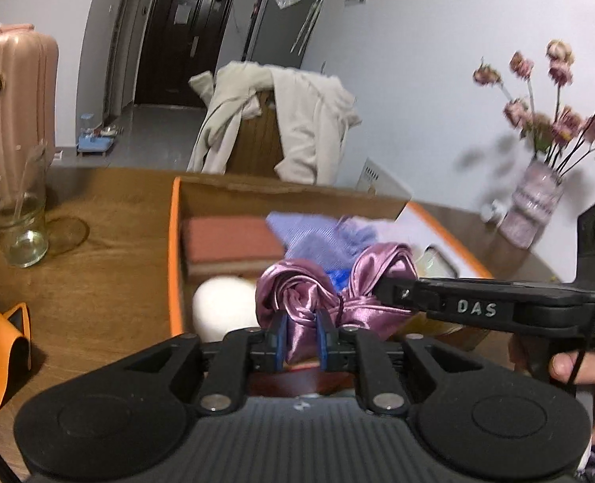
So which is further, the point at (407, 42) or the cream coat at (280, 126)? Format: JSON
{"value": "point at (407, 42)"}
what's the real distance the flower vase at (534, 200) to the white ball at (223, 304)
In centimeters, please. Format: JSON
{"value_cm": 76.3}
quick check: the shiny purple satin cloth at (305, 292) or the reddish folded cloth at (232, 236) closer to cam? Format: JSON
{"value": "shiny purple satin cloth"}
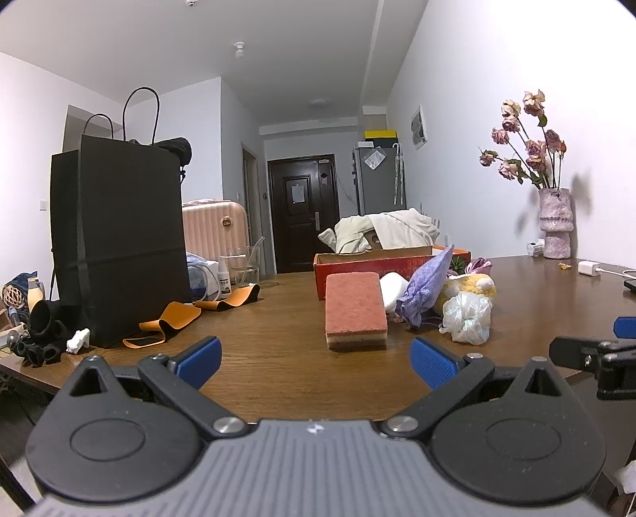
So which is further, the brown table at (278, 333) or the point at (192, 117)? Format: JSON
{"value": "point at (192, 117)"}
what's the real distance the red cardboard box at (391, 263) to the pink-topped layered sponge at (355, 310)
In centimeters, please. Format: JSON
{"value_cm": 24.7}
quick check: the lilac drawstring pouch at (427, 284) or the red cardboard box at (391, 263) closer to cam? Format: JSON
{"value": "lilac drawstring pouch"}
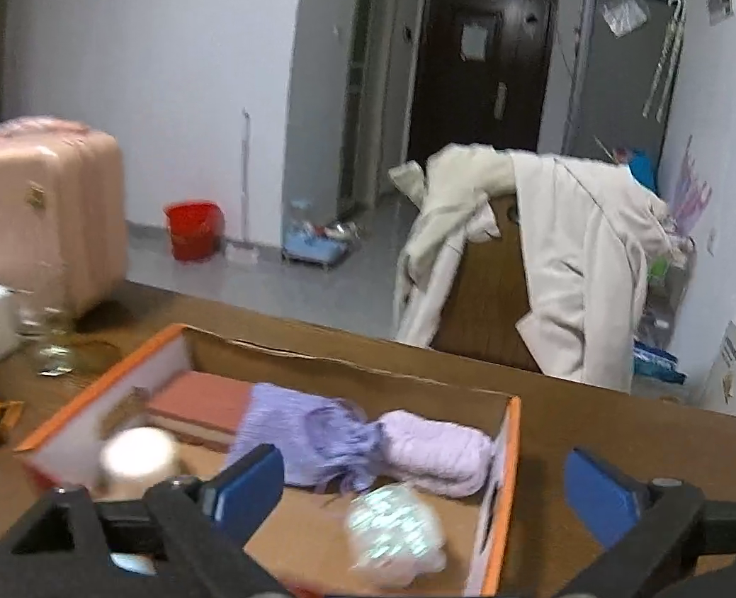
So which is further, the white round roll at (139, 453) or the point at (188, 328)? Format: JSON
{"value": "point at (188, 328)"}
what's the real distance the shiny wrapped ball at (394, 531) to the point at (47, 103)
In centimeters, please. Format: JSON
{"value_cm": 401.4}
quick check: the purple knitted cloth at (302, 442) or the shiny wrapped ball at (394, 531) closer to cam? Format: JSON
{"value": "shiny wrapped ball"}
